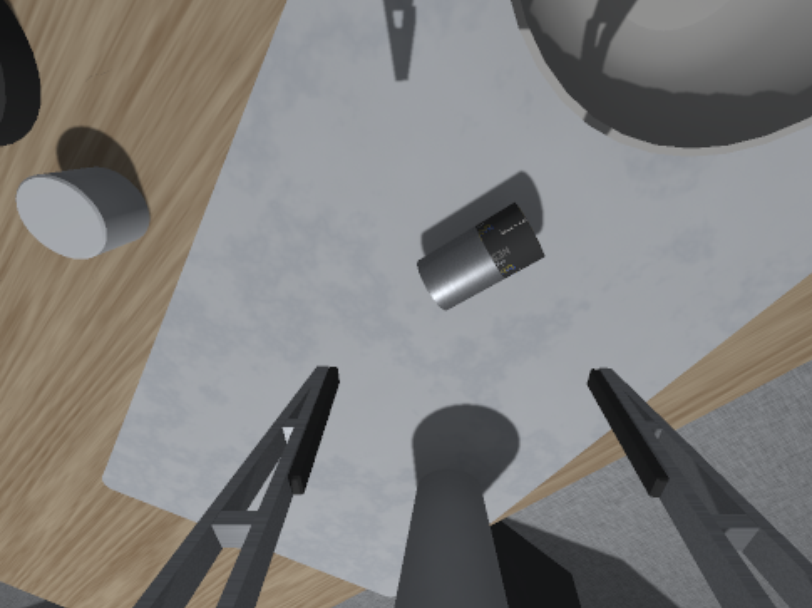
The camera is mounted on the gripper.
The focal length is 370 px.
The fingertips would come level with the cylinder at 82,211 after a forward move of 10.1 centimeters.
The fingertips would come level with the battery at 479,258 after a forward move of 9.5 centimeters.
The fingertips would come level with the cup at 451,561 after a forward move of 4.5 centimeters.
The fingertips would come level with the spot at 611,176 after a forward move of 12.6 centimeters.
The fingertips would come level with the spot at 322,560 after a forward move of 12.1 centimeters.
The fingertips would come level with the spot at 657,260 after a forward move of 12.3 centimeters.
